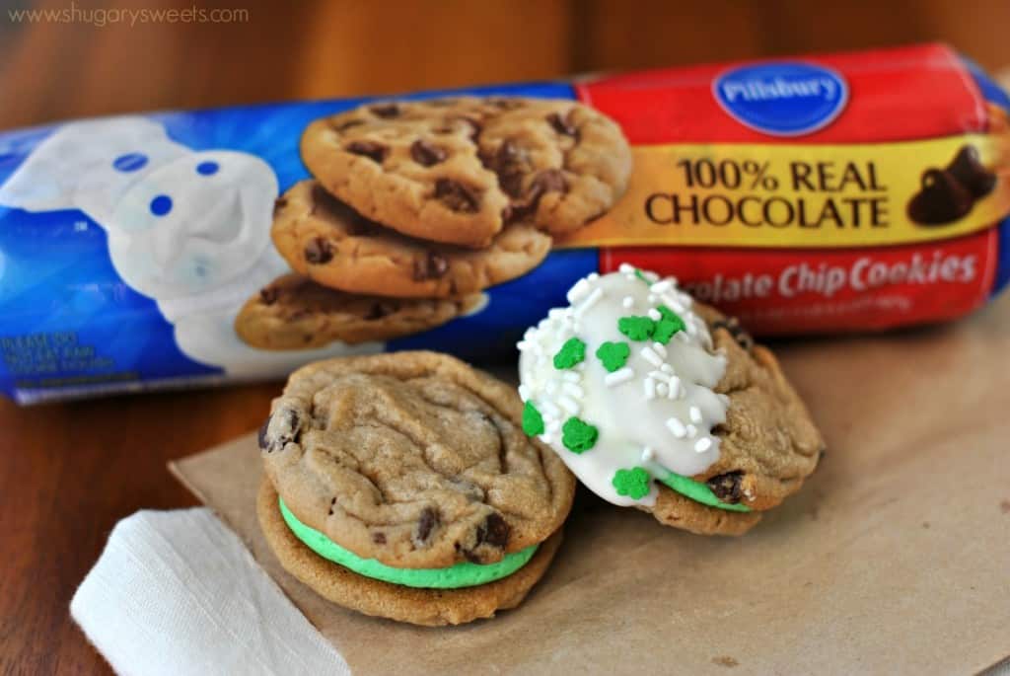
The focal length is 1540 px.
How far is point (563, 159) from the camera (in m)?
0.36
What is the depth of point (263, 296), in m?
0.35
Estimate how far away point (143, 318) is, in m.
0.35
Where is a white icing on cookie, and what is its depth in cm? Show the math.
Position in the image: (631, 393)
Opposite edges: (577, 282), (670, 472)
Span in pixels = sqrt((670 - 577)^2 + (472 - 282)^2) = 212 px
Actual span ≈ 4.3 cm
Distance = focal length * actual span / span in pixels = 1540 * 4.3 / 212 = 31.2 cm
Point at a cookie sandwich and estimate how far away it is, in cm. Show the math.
Position in the image: (408, 488)
Opposite edges: (262, 430), (556, 546)
Span in pixels = sqrt((556 - 262)^2 + (546 - 430)^2) = 316 px
Actual span ≈ 6.4 cm
Distance = focal length * actual span / span in pixels = 1540 * 6.4 / 316 = 31.2 cm
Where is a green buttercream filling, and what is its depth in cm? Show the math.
Position in the image: (407, 575)
Opposite edges: (288, 526), (524, 564)
Span in pixels = sqrt((524 - 288)^2 + (564 - 526)^2) = 239 px
Actual span ≈ 4.7 cm
Distance = focal length * actual span / span in pixels = 1540 * 4.7 / 239 = 30.3 cm
